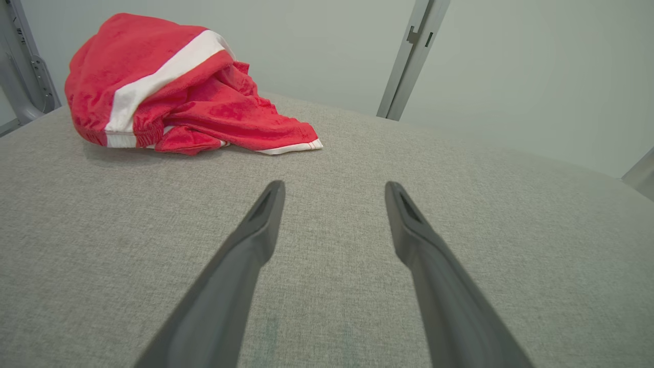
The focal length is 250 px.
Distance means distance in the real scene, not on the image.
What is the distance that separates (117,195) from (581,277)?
430 millimetres

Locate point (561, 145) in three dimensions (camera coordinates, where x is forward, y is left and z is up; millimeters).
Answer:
(816, -793, 105)

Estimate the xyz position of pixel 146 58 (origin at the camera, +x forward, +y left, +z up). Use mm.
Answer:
(239, 178, 117)

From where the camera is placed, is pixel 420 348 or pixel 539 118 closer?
pixel 420 348

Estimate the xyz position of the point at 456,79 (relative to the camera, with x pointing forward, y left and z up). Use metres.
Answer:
(0.694, -0.361, 0.271)

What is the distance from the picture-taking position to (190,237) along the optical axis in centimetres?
18.3

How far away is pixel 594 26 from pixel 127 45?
0.999 m

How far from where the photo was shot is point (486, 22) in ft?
1.990

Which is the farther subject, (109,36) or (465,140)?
(465,140)

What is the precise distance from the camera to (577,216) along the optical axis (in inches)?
12.43

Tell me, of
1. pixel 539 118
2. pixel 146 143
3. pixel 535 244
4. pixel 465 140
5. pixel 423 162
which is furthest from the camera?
pixel 539 118

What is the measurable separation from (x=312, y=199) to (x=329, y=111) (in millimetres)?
221

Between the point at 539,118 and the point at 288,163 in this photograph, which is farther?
the point at 539,118

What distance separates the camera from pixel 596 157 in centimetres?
84.6

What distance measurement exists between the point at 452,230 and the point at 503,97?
2.241 ft

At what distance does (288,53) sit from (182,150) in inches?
20.36

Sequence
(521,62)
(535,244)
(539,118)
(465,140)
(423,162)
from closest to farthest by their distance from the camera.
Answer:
(535,244), (423,162), (465,140), (521,62), (539,118)

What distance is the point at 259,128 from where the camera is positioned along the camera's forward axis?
0.870 ft

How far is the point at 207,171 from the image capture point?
0.771 feet

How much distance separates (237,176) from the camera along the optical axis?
0.239 meters

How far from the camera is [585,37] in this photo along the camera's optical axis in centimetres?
61.9

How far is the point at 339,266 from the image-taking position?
0.626 feet
